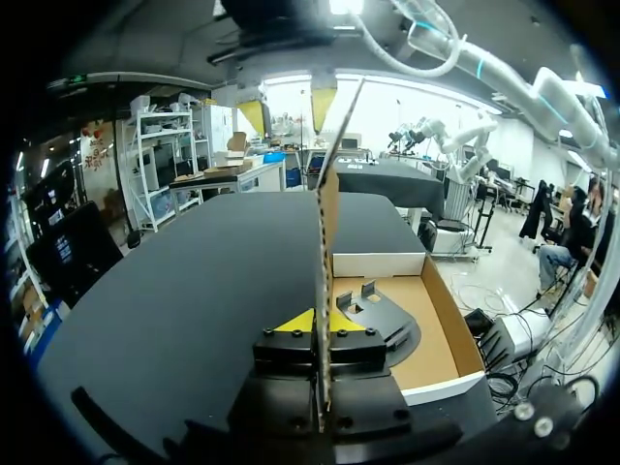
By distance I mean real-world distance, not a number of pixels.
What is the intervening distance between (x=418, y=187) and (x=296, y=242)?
3.238 feet

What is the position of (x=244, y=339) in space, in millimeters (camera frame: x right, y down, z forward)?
(-85, 114, 201)

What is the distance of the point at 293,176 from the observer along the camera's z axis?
13.077 feet

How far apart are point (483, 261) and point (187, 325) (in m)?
2.26

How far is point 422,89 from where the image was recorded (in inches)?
128.82

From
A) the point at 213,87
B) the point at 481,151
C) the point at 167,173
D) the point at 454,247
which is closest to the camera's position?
the point at 481,151

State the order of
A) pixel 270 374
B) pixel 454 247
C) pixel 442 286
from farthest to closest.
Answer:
pixel 454 247 → pixel 442 286 → pixel 270 374

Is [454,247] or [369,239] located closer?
[369,239]

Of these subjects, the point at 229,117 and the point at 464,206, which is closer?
the point at 464,206

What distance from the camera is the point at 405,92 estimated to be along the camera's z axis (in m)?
3.39

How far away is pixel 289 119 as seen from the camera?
4.09 meters

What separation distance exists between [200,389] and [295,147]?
468.5 centimetres

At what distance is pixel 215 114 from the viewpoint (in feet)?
9.60

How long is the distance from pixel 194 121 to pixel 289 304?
387.7 centimetres

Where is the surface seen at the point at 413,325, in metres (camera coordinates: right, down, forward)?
(0.106, 0.097, 0.198)

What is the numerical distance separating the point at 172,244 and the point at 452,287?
166.5cm

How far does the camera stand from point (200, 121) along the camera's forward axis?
2.78m

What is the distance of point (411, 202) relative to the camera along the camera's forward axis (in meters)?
1.13

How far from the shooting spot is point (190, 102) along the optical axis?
91.18 inches

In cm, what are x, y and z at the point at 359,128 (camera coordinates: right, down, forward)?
(91.0, -248.5, 400.6)

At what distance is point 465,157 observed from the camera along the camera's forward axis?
156.0 centimetres

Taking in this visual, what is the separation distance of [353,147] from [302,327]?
15.331ft
